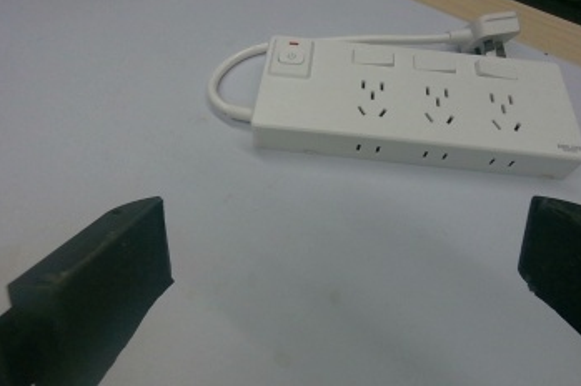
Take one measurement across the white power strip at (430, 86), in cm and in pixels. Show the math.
True span ≈ 25.2 cm
Edge pixels: (217, 69), (568, 97)
Span in the image = √((568 − 217)² + (97 − 69)²) = 352 px
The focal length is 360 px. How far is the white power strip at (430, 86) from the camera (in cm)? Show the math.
Depth = focal length × true span ÷ span in the image = 360 × 25.2 ÷ 352 = 25.8 cm
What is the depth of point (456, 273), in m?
0.21
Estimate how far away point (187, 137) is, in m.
0.25
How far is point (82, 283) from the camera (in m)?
0.06
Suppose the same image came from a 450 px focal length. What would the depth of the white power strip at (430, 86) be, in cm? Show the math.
Depth = focal length × true span ÷ span in the image = 450 × 25.2 ÷ 352 = 32.2 cm
